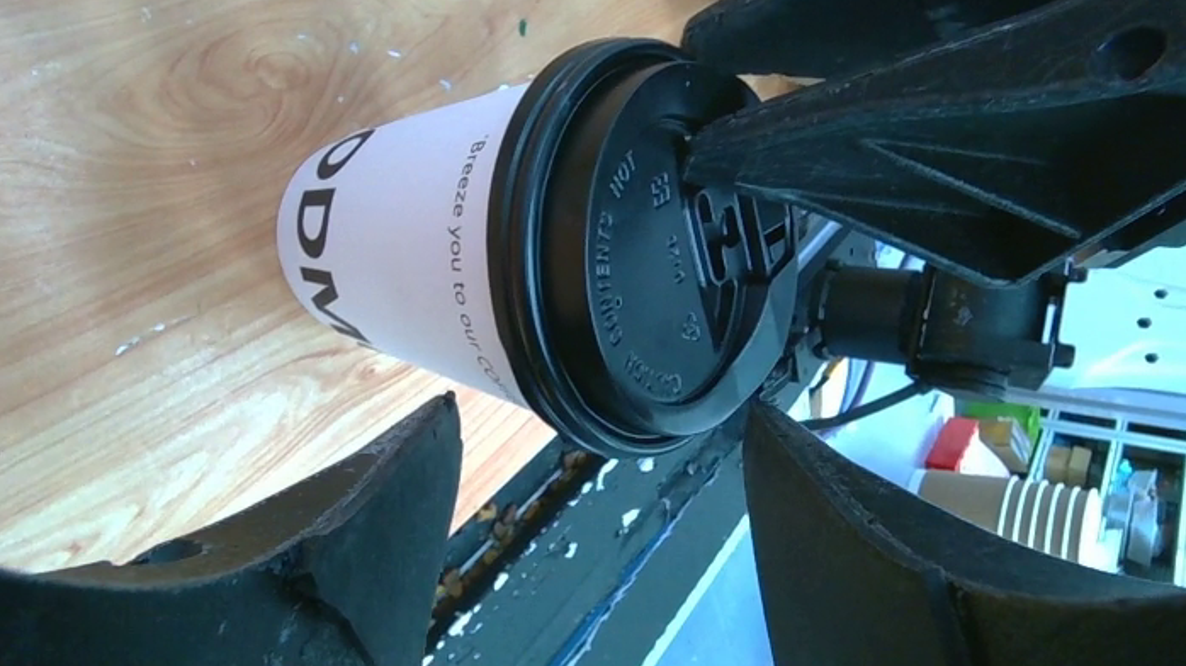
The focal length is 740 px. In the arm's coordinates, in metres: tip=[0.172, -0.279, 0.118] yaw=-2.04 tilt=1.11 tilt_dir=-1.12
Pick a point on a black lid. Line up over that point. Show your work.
Black lid: at (641, 282)
Going straight down, the gripper lands at: (600, 414)
Gap right in the picture: about 0.002 m
Gap up in the picture: about 0.027 m
Picture right, in the arm's axes = (cos(yaw), sin(yaw)) = (cos(-2.04), sin(-2.04)) = (-0.452, -0.892)
Picture up, in the arm's axes = (-sin(yaw), cos(yaw)) = (0.892, -0.452)
Move = gap right * picture right + gap up * picture up = 0.002 * (-0.452, -0.892) + 0.027 * (0.892, -0.452) = (0.023, -0.014) m
Target = tip + move = (0.172, -0.279) + (0.023, -0.014) = (0.195, -0.293) m
Length of the move = sqrt(0.023^2 + (-0.014)^2) = 0.027 m
Already lined up (within 0.02 m)? 0.027 >= 0.02, so no
